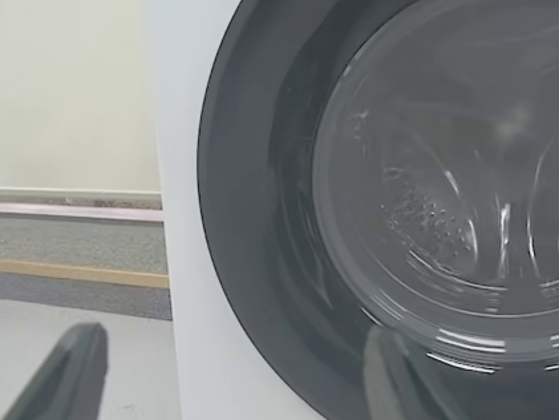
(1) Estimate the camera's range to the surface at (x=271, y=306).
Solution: About 58.6 centimeters from the camera.
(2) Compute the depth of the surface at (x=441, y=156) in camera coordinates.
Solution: The surface at (x=441, y=156) sits about 55.4 centimeters away.
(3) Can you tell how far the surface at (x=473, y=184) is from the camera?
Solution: Looks like 55.3 centimeters.
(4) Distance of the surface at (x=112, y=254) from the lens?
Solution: Maybe 156.7 centimeters.
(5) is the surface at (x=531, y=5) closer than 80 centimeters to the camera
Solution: Yes
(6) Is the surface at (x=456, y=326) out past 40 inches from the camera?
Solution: No
